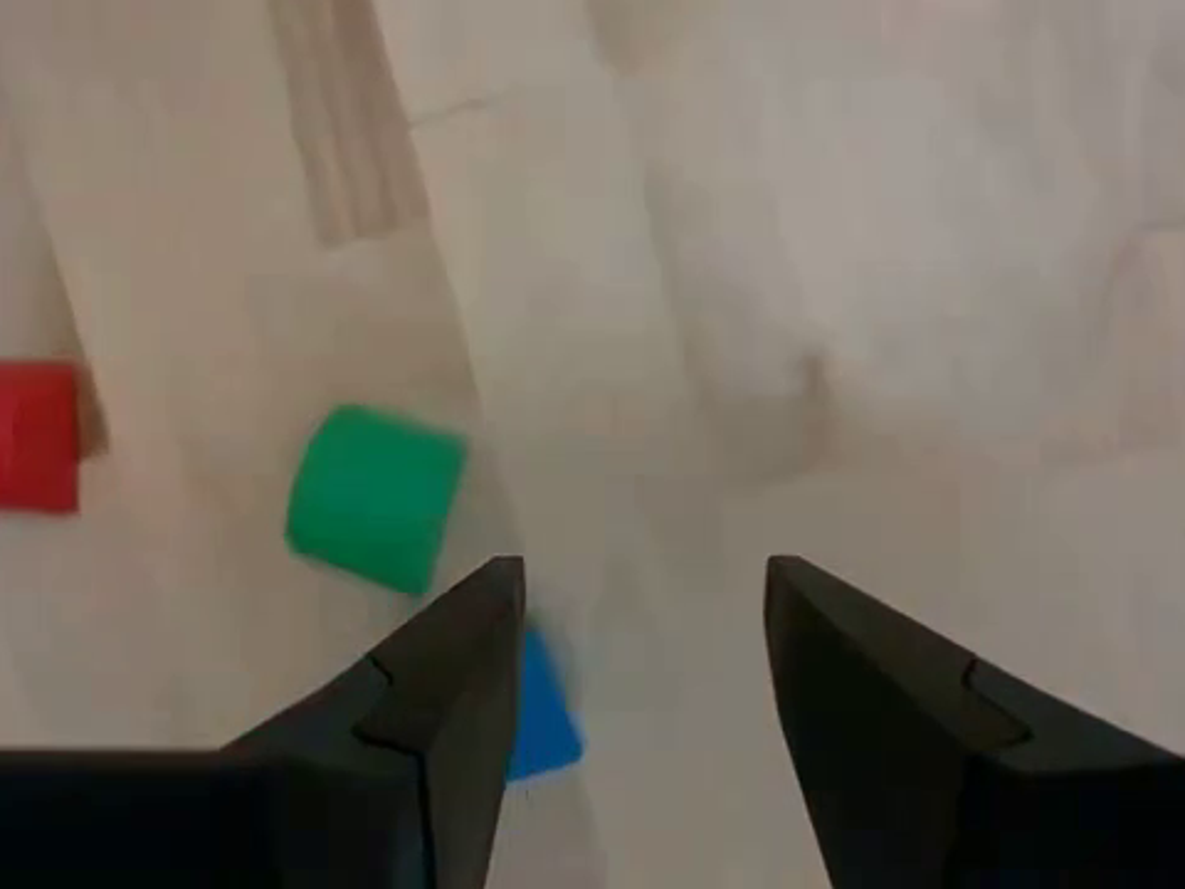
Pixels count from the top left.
Is the green block located at column 381, row 465 over 5 centimetres across? nope
In the image, does the green block located at column 381, row 465 appear up or down from the blue block located at column 546, row 751? up
